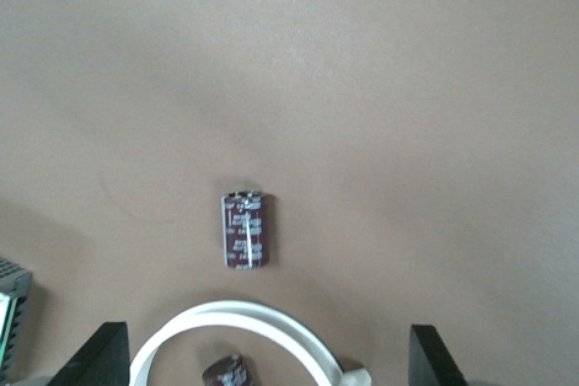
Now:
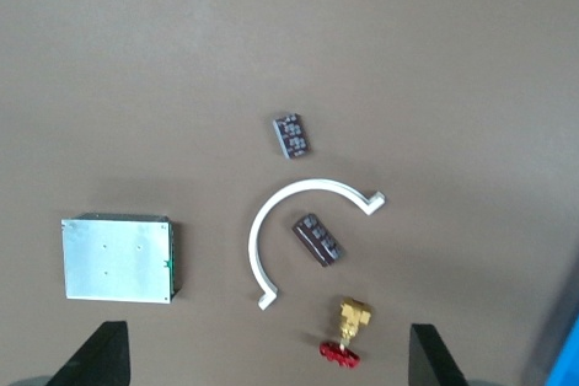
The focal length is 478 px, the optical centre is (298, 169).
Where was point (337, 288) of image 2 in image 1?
out of view
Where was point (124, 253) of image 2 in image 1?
out of view
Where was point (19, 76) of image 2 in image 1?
out of view
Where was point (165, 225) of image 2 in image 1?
[5, 299]
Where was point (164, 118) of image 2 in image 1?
[65, 124]
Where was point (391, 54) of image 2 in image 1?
[469, 150]
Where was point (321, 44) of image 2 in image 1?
[351, 91]
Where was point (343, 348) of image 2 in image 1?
out of view
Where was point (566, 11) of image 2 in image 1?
out of view
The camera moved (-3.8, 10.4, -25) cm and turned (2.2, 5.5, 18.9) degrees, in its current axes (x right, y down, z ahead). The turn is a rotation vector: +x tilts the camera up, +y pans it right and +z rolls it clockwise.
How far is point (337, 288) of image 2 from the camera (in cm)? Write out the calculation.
Match in image 1: out of view, so can't triangulate
Depth ≈ 59.2 cm
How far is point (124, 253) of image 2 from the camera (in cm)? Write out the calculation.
Match in image 1: out of view, so can't triangulate
Depth ≈ 56.1 cm
